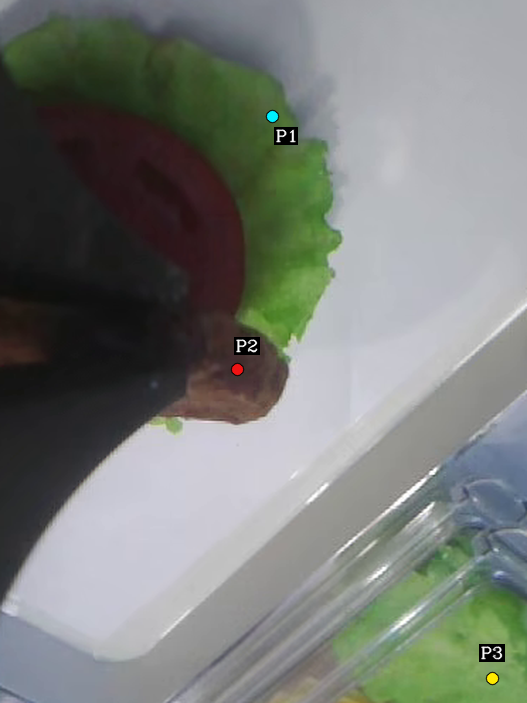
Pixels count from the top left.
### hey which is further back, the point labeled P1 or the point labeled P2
The point labeled P1

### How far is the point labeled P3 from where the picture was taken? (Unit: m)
Approx. 0.264 m

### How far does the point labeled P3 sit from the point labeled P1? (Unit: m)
Approx. 0.220 m

